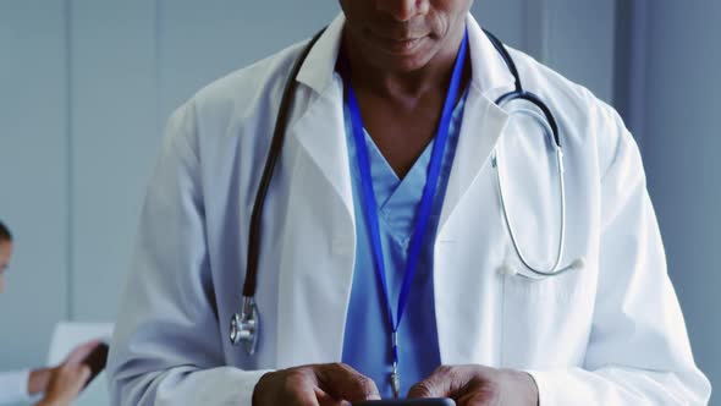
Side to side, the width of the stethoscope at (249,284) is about 0.4 m.
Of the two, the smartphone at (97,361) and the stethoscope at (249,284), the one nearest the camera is the stethoscope.
